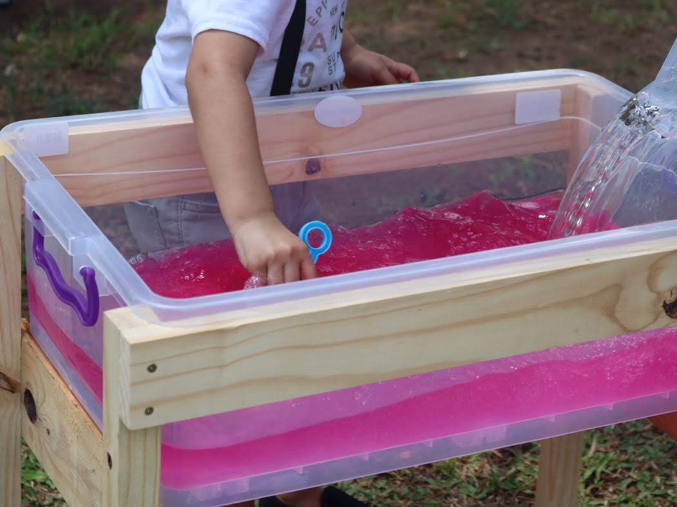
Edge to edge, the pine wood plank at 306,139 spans 0.1m.
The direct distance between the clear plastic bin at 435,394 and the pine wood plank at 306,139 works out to 0.5m.
